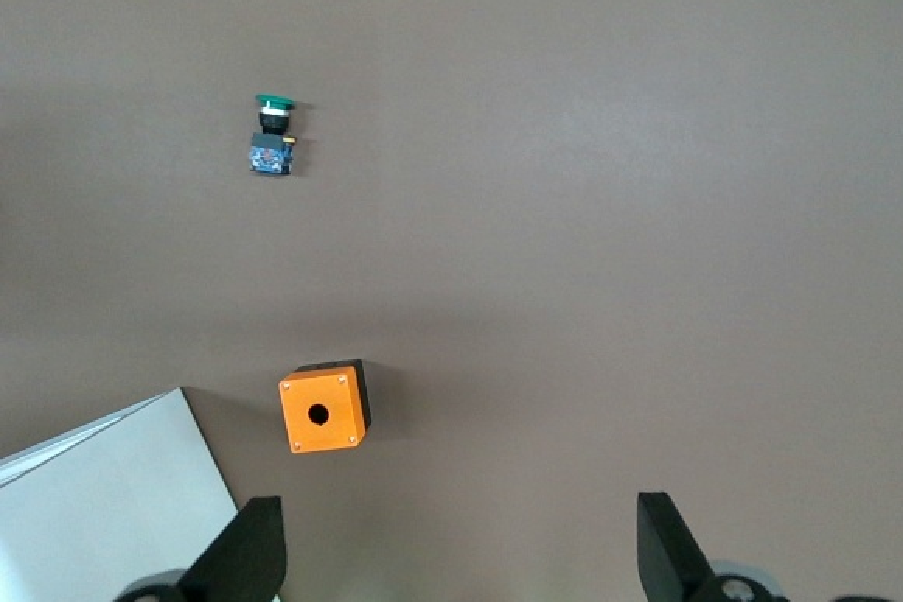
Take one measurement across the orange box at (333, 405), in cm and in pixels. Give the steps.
Real size ~ 8.5 cm
Edges: (284, 414), (367, 400)
Apparent size = sqrt((367 - 284)**2 + (414 - 400)**2) = 84 px
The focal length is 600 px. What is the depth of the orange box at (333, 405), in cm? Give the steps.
Distance from the camera = focal length * real size / apparent size = 600 * 8.5 / 84 = 60.7 cm
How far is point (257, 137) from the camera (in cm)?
61.3
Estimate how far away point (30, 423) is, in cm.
69.2
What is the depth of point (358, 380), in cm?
64.7
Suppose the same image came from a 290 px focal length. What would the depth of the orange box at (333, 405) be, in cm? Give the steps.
Distance from the camera = focal length * real size / apparent size = 290 * 8.5 / 84 = 29.3 cm
